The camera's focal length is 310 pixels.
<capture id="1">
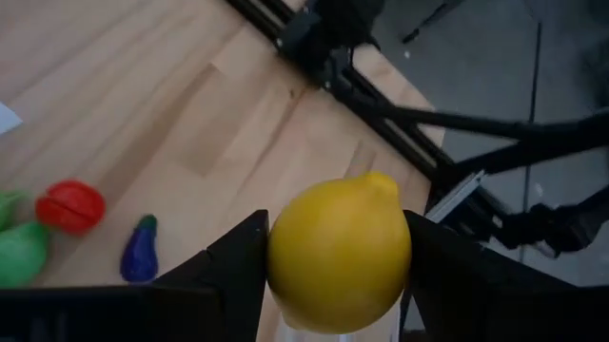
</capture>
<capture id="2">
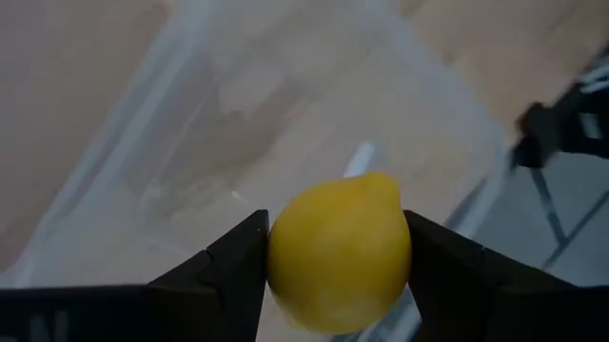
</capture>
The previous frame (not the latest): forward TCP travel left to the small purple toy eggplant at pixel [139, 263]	17 cm.
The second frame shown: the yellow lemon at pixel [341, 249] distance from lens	8 cm.
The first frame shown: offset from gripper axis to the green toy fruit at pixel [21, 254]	Left 26 cm and down 10 cm.
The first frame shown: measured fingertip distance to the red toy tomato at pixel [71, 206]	29 cm.
